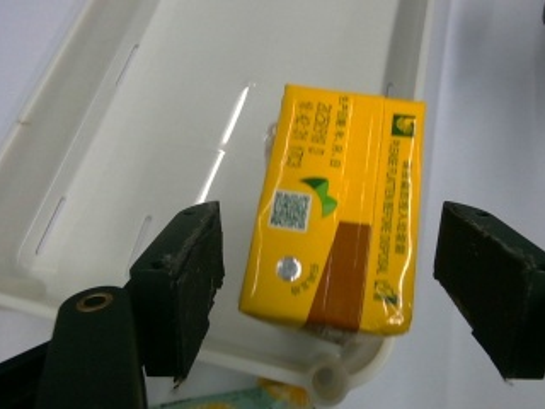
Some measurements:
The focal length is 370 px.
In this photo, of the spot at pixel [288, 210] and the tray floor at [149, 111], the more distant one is the tray floor at [149, 111].
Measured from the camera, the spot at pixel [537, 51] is 226 millimeters away.
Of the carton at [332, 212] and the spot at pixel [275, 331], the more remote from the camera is the spot at pixel [275, 331].
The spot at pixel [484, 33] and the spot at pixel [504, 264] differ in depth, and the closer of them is the spot at pixel [504, 264].
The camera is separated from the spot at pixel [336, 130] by 101 millimeters.
